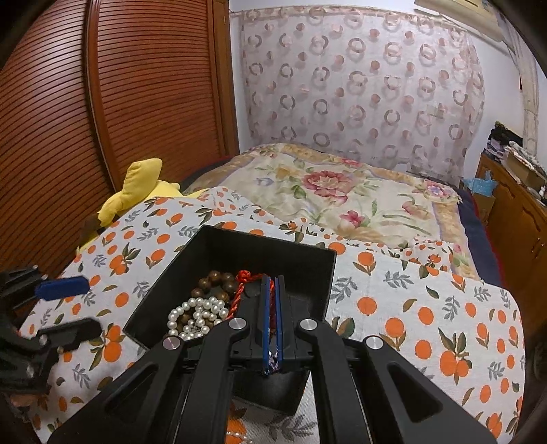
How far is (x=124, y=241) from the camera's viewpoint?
0.273 m

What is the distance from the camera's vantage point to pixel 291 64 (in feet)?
4.794

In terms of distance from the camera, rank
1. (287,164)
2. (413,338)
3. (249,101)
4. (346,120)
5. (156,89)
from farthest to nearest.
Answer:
(249,101) > (346,120) > (287,164) > (156,89) > (413,338)

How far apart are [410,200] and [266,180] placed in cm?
71.1

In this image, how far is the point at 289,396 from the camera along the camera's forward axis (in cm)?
12.3

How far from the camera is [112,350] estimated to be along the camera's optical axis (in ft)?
0.467

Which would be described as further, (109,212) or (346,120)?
(346,120)

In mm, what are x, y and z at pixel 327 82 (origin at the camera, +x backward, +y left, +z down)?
(-1461, -479, -1292)

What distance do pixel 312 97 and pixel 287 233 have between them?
71.97 inches

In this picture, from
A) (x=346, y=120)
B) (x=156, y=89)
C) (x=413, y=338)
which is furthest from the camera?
(x=346, y=120)

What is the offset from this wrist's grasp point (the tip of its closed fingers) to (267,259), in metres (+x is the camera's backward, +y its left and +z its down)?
(-0.061, 0.006, -0.010)

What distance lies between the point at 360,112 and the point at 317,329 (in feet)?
6.350

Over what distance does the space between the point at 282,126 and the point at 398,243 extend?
5.550 feet

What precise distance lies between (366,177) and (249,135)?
4.976 ft

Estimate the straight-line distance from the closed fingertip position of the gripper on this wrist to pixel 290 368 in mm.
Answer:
66

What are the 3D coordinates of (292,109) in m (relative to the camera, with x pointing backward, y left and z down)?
(-1.752, -0.193, -1.140)

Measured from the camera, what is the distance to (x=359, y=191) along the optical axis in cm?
91.1

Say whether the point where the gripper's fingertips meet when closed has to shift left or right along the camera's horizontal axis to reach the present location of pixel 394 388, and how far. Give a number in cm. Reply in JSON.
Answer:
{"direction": "right", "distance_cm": 3.5}

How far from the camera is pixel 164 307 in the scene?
15.3cm

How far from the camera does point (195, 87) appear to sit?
2.783ft

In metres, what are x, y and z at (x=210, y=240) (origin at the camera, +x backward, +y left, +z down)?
(-0.202, 0.061, 0.010)

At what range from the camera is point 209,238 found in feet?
0.658

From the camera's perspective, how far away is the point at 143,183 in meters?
0.488

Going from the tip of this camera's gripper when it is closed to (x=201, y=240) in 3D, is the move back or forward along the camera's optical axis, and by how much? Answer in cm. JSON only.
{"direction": "forward", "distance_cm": 6.7}

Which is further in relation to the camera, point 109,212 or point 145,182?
point 145,182

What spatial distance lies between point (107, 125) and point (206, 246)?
74.3 centimetres

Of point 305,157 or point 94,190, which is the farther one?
point 305,157
